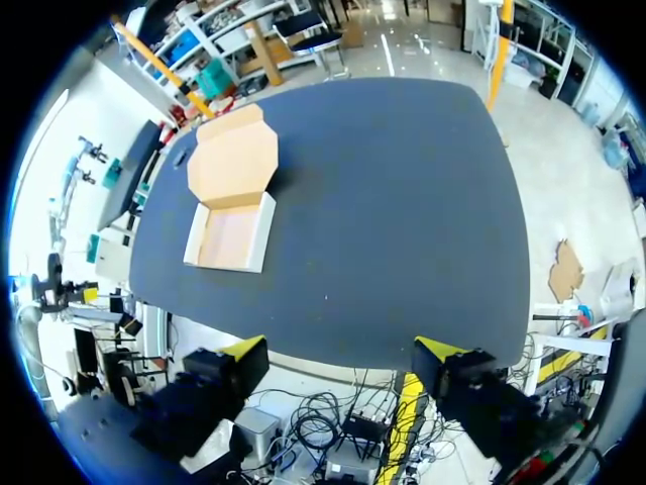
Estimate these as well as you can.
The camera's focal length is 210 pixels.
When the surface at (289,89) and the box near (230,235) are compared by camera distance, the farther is the surface at (289,89).
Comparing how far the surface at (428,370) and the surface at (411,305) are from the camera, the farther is the surface at (411,305).
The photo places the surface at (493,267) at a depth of 270 mm.
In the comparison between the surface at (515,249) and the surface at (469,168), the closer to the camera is the surface at (515,249).
